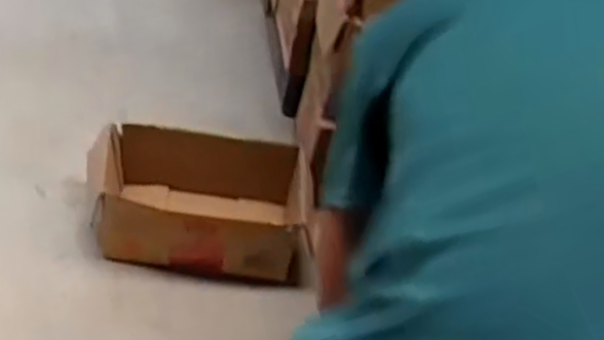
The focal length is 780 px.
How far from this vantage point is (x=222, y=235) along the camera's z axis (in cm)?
157.1

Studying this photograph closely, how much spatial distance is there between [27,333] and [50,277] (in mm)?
139

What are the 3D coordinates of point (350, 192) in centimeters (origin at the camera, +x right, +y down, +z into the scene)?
(5.0, 2.4, 83.0)

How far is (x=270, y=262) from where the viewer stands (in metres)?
1.573

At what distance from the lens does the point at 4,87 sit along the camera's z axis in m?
1.970

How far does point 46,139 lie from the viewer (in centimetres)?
184.7

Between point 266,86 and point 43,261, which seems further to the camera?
point 266,86

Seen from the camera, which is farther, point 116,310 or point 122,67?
point 122,67

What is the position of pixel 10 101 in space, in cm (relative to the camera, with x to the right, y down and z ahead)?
(-74.0, -17.7, 193.2)

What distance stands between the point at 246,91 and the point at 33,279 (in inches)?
34.87

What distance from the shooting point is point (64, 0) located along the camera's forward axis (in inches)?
86.76

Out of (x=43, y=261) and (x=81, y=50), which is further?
(x=81, y=50)

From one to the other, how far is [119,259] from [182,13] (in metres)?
0.927

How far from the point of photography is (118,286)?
1.625 meters

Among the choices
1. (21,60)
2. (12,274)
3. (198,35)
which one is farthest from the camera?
(198,35)

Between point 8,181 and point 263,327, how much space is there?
27.19 inches

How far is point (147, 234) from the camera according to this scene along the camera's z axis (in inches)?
63.61

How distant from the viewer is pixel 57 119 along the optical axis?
1.907m

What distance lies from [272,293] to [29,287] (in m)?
0.506

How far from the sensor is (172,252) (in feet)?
5.343

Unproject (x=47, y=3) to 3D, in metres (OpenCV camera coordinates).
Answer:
(-0.721, -0.474, 2.177)

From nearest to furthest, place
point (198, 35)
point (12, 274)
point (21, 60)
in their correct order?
point (12, 274) < point (21, 60) < point (198, 35)

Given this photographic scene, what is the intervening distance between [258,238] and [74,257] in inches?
16.30
